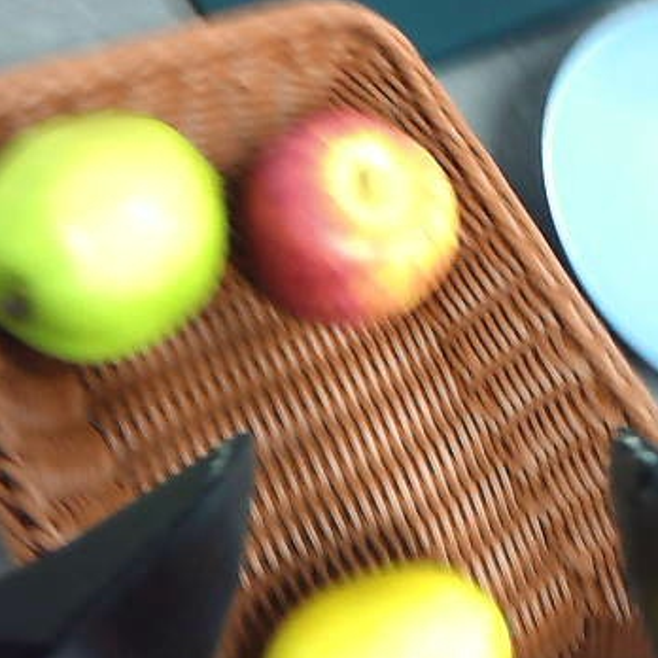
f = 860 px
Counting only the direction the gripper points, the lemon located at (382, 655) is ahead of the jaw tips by 87 mm.
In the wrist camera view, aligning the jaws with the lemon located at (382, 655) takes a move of 15 mm left and 112 mm down.
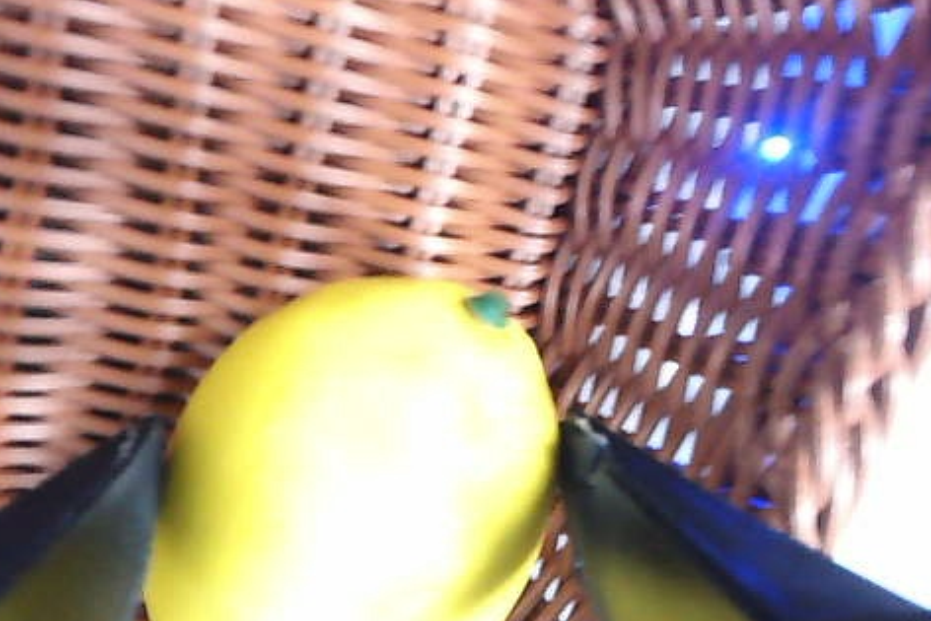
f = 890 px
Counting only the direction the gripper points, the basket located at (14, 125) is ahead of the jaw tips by 33 mm.
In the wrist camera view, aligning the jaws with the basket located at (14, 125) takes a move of 55 mm left and 42 mm up.
